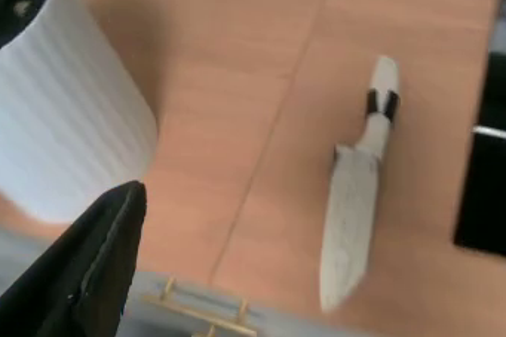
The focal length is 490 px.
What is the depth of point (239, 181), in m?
0.476
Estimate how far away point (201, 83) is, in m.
0.531
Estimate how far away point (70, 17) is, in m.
0.337
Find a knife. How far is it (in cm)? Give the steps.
Location: (353, 214)
Opposite edges: (331, 179), (379, 188)
Apparent size = √((379 − 331)² + (188 − 179)²) = 49 px
Real size ≈ 4.6 cm
Depth = focal length × real size / apparent size = 490 × 4.6 / 49 = 46.0 cm
